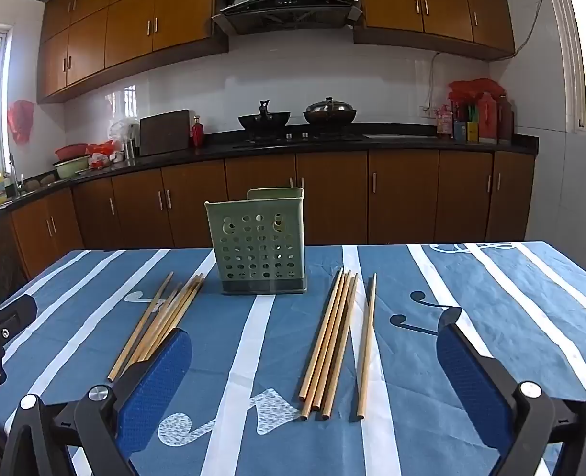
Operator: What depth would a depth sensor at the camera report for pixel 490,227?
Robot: 1.59 meters
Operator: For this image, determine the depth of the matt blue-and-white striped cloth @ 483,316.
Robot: 0.33 meters
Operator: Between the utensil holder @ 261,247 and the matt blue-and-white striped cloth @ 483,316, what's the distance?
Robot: 0.33 meters
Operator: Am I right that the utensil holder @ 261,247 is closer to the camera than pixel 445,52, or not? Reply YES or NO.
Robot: YES
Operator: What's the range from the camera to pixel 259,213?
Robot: 0.39 meters
